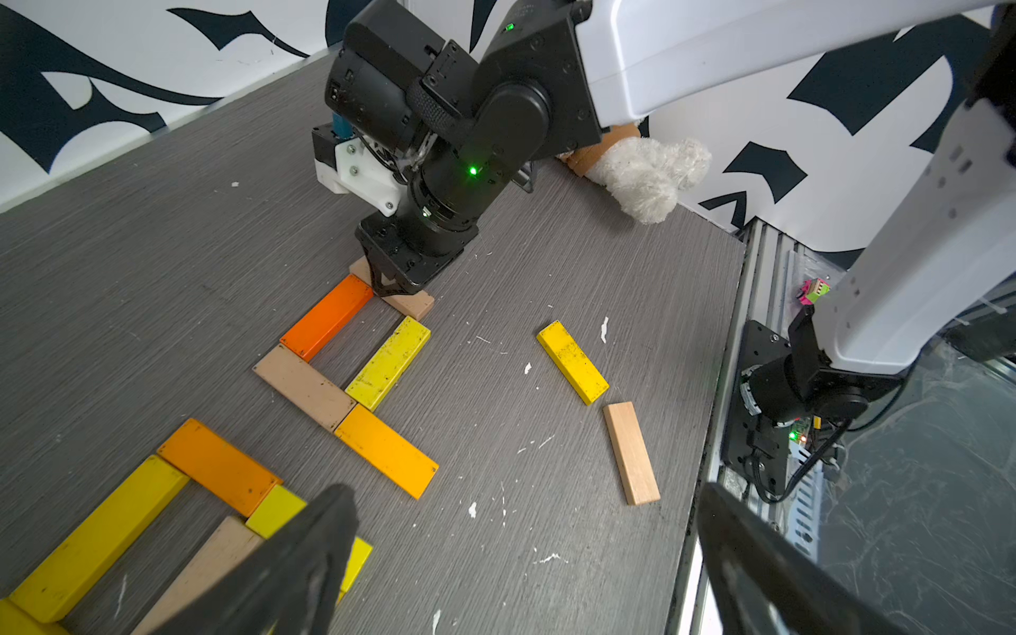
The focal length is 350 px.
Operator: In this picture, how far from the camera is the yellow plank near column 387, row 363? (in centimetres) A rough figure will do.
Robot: 34 centimetres
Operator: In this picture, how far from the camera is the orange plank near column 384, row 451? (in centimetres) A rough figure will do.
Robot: 31 centimetres
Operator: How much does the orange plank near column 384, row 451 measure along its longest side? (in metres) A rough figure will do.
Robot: 0.09 metres
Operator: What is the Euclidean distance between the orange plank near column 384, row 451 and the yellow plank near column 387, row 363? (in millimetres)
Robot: 75 millimetres
